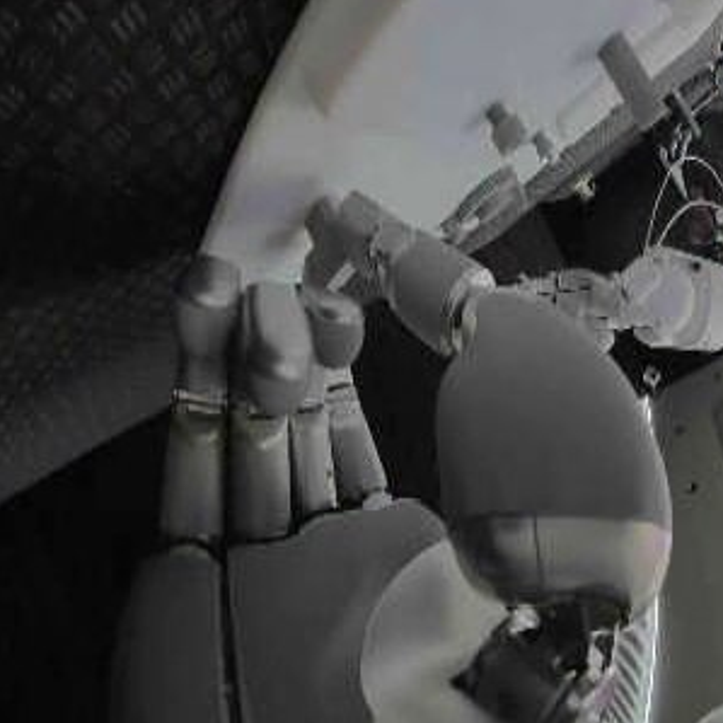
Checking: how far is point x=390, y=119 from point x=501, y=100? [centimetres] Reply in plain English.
Looks like 5.5 cm.

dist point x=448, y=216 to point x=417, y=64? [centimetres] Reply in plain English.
About 21.9 cm.

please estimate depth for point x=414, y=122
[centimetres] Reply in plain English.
Maybe 8.5 cm.

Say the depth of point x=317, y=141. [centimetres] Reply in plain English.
Roughly 9.1 cm from the viewpoint.

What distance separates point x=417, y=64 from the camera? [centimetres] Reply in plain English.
That's 6.3 cm.

